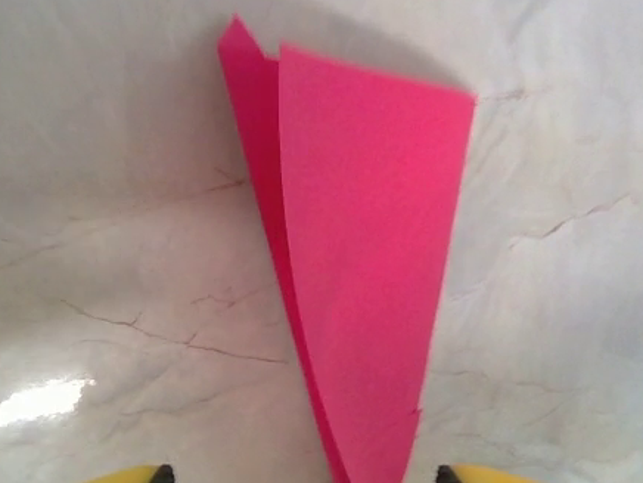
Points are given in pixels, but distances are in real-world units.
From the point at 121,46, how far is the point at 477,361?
0.498ft

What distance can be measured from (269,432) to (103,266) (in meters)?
0.067

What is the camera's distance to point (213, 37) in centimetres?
12.1

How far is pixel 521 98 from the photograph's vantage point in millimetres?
180

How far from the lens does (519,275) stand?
0.204 meters

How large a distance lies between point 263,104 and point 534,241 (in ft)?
0.385

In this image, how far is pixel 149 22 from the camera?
0.113 meters

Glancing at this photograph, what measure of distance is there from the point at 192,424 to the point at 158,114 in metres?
0.075

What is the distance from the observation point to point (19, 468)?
11.9 centimetres

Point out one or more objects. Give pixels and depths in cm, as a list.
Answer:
- paper (367,244): 15.8 cm

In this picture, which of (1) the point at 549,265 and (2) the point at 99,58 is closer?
(2) the point at 99,58

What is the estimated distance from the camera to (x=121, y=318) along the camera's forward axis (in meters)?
0.124

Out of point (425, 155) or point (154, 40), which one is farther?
point (425, 155)

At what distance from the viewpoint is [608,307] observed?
246 millimetres

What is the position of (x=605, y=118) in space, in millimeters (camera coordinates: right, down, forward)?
(99, -43, 208)

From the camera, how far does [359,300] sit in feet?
0.530

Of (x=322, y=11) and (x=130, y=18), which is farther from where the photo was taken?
(x=322, y=11)

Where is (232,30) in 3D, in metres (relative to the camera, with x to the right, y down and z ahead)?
(-0.019, -0.044, 0.123)
